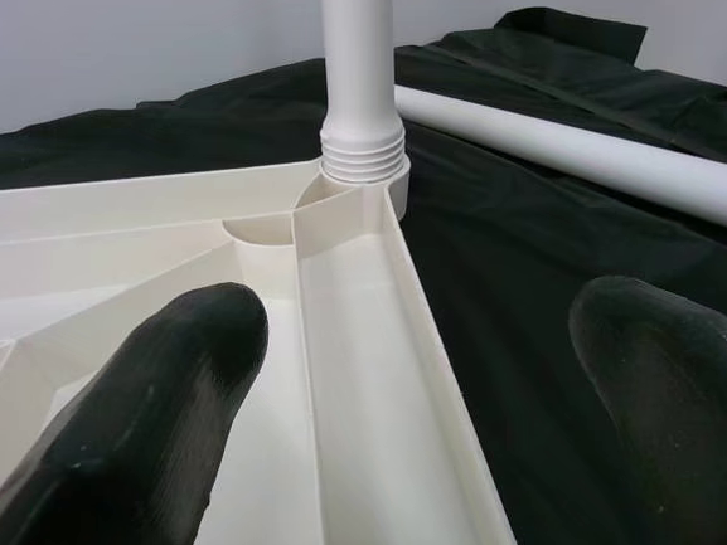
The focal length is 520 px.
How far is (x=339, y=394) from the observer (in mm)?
216

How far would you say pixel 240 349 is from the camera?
8.7cm

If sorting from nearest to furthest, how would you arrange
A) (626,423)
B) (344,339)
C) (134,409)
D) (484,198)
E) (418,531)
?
(134,409) < (626,423) < (418,531) < (344,339) < (484,198)

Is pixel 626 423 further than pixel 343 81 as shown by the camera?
No

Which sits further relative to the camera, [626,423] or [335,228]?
[335,228]

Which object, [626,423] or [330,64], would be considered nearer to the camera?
[626,423]

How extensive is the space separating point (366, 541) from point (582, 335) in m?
0.108

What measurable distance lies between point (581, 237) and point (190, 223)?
8.89 inches

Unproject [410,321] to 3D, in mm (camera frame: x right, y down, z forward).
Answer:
(22, 23, 243)

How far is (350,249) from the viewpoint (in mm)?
291

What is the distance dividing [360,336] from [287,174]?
10.5 cm

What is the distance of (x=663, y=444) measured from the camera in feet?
0.245

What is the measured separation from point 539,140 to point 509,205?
57 millimetres

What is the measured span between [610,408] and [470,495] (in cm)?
9.6

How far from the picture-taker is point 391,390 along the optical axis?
21.5cm

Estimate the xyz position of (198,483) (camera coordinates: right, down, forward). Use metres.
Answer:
(-0.023, 0.029, 0.072)

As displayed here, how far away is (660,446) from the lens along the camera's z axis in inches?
2.96

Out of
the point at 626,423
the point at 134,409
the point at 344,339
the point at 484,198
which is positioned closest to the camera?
the point at 134,409

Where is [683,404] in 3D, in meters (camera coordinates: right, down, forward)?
(0.044, 0.018, 0.069)

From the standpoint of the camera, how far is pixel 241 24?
1.559 ft

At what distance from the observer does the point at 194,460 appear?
0.070 meters

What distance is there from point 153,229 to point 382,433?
170 millimetres

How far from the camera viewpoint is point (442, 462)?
0.611ft
